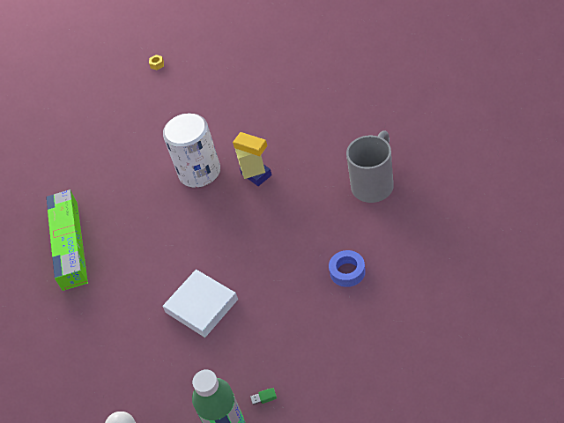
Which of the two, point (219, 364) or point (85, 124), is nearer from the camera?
point (219, 364)

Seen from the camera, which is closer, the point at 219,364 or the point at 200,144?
the point at 219,364

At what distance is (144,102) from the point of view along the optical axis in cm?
159.0

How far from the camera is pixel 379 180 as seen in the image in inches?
52.10

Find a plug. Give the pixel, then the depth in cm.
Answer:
[263, 397], 117.0 cm

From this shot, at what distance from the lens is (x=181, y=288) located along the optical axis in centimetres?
129.0

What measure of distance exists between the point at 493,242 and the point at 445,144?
212 millimetres

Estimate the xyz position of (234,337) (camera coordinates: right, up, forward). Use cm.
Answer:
(-6.9, -18.4, 124.7)

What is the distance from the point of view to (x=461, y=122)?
1441 millimetres

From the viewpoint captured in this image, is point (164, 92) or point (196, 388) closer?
point (196, 388)

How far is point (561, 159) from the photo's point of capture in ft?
4.459

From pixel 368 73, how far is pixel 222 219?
40.1 centimetres

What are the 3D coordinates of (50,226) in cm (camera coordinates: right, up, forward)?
(-37.6, -2.4, 138.5)

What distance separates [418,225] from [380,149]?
0.136 meters

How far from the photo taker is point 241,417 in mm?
1131

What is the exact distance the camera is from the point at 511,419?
1108mm

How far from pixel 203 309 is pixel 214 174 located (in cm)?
26.9

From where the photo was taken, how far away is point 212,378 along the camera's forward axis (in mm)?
1049
